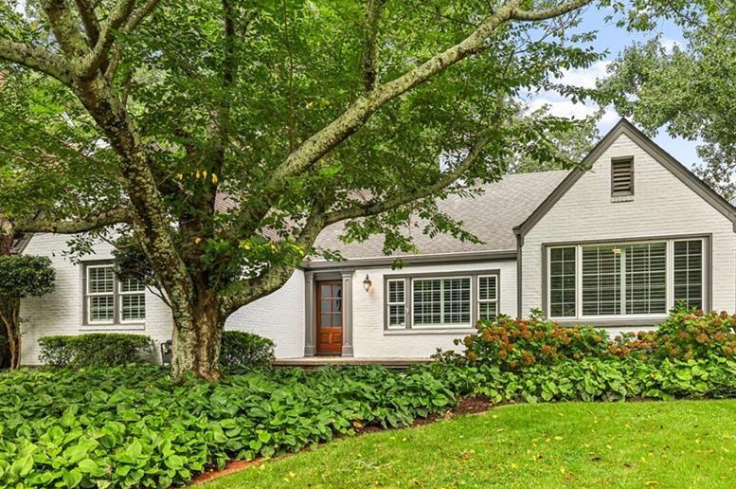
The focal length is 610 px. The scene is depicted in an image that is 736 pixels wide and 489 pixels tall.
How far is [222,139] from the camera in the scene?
7862 mm

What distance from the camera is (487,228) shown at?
15.3 meters

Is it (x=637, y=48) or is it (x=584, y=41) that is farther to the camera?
(x=637, y=48)

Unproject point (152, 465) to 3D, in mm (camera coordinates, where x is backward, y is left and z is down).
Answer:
(-5137, 1798, 1840)

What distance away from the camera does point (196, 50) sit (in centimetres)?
794

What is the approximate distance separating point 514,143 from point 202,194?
567cm

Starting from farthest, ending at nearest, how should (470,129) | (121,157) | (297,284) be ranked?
(297,284) > (470,129) > (121,157)

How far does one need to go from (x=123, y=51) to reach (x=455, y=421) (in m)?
5.48

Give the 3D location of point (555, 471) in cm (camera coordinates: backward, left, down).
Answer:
(-515, -157, 190)

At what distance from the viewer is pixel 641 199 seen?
12434 mm

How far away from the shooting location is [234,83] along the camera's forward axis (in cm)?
764

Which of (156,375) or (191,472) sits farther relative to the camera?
(156,375)

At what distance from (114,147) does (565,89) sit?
23.1ft

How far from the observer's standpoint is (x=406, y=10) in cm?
846

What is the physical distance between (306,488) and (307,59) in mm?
5006

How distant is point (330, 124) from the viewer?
303 inches

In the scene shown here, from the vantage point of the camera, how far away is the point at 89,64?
5624 millimetres

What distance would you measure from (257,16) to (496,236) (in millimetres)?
8902

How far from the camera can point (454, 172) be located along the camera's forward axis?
32.3ft

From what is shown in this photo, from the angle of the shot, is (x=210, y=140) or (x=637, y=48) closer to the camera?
(x=210, y=140)

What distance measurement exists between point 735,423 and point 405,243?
18.5 feet

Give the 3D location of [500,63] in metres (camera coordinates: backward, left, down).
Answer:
(-9.33, -2.05, -2.80)

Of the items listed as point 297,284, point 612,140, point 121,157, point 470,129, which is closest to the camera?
point 121,157
